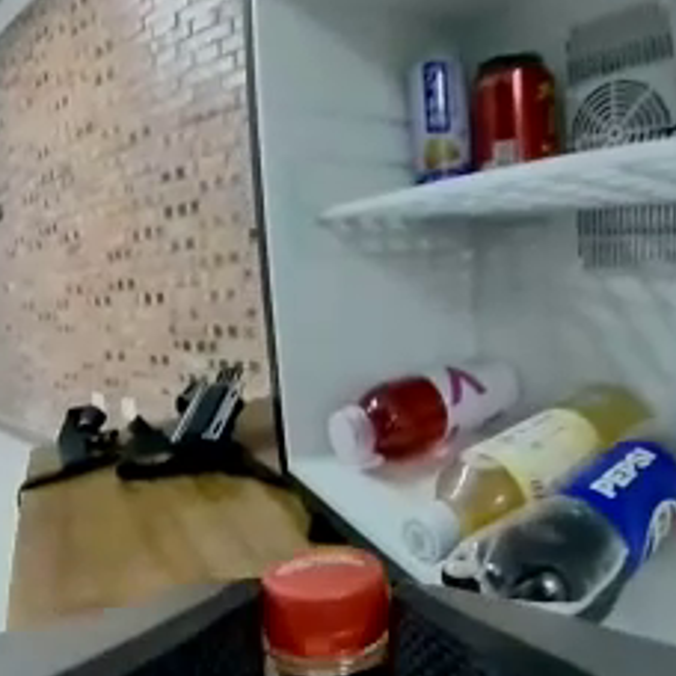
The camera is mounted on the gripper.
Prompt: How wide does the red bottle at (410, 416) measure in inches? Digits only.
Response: 2.4

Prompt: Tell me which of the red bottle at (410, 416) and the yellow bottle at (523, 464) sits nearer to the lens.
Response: yellow bottle

